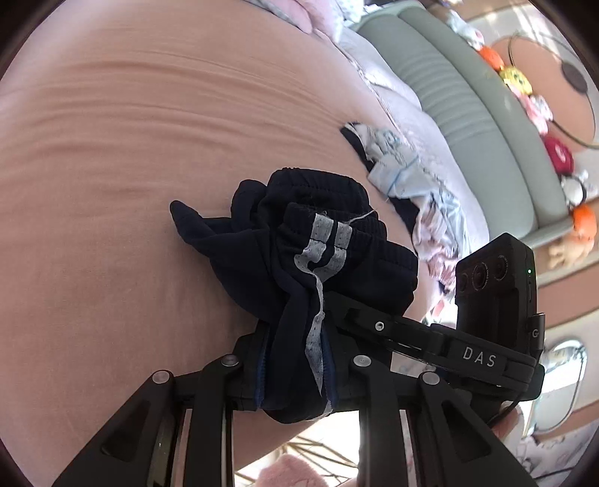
1. Tell me the distance between the spot at (329, 165) and the spot at (303, 403). (Unit: cm)
24.3 cm.
2. What is the distance between the spot at (175, 78) and the spot at (365, 318), measured point to point (cm)?
26.1 cm.
3. What distance is the spot at (175, 78) from the camera at (cm)?
15.5 cm.
4. Estimate how far from the lens the spot at (302, 175) is. (Unit: cm)
12.6 cm.
5. What's the straight distance from the spot at (302, 175) over to the spot at (244, 360) (cm)?
9.9 cm.
6. quick q: the spot at (244, 360) farther from cam than the spot at (329, 165)? Reply YES or NO.
NO.
7. Please verify whether the lens is less than 5 cm from the spot at (365, 318). Reply YES or NO.
NO.
